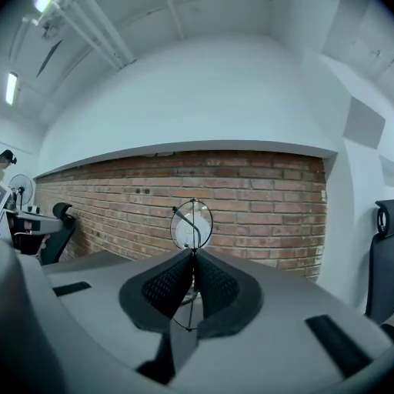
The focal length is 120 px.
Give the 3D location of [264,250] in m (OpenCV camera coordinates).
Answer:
(0.334, 0.269, 0.501)

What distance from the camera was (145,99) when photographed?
59.8 centimetres

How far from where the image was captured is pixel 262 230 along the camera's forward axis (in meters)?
0.517

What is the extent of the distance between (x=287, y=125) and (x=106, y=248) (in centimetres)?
132.6

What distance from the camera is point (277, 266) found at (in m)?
0.476

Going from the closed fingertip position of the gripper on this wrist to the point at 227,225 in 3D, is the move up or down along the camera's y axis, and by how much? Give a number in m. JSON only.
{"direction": "down", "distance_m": 0.090}

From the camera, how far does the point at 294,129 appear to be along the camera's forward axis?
0.403 meters

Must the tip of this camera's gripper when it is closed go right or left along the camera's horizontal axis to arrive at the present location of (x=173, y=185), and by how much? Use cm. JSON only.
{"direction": "left", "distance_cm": 11.7}

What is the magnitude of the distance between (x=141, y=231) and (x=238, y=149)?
27.60 inches

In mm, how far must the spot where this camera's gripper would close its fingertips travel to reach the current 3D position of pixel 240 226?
495

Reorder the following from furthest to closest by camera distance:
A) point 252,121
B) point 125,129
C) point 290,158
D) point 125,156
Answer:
point 125,156 > point 125,129 > point 290,158 > point 252,121

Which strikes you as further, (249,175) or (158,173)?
(158,173)

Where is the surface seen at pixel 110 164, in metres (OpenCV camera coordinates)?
(-0.675, -0.255, 0.766)

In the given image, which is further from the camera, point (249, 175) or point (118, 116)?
point (118, 116)

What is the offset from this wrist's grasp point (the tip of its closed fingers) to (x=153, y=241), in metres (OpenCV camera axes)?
(-0.240, 0.201, 0.512)

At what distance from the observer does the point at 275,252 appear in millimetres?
488

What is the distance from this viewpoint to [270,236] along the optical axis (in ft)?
1.658

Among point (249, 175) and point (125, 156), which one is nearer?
point (249, 175)

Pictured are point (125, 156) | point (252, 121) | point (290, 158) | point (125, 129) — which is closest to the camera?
point (252, 121)

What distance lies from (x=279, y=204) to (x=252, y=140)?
341 mm

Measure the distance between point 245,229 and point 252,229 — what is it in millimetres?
34

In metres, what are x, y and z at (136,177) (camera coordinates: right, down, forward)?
(-0.388, -0.121, 0.692)

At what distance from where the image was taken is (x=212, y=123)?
48.0 cm

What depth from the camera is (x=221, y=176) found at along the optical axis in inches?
23.05

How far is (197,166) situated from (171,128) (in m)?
0.234

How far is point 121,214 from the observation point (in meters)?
0.688

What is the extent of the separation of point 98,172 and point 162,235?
792 millimetres
